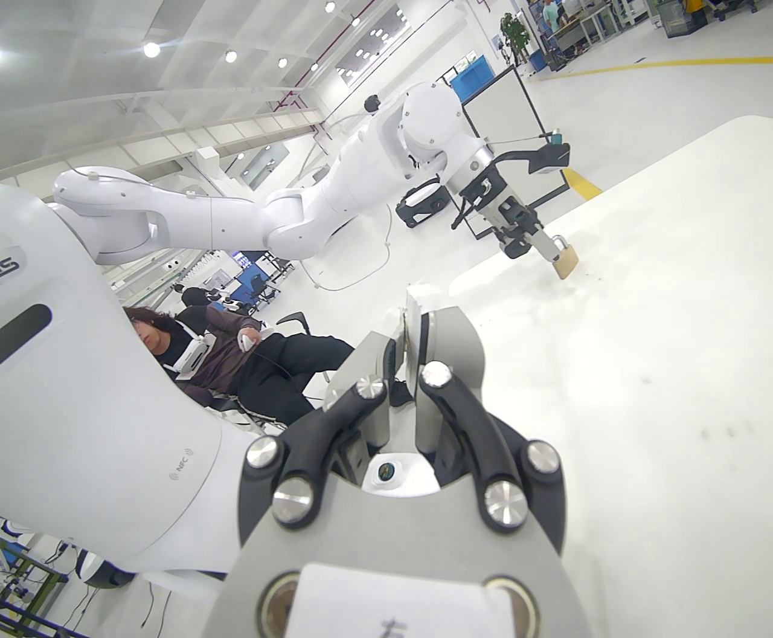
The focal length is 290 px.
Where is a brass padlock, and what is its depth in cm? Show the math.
Pixel: (567, 260)
Edges: (564, 238), (566, 278)
Apparent size = √((566 - 564)² + (278 - 238)²) = 40 px
True size ≈ 6.2 cm
Depth = focal length · true size / apparent size = 290 · 6.2 / 40 = 45.0 cm
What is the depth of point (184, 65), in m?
3.506
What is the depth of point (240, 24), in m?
3.526
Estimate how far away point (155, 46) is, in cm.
293.6
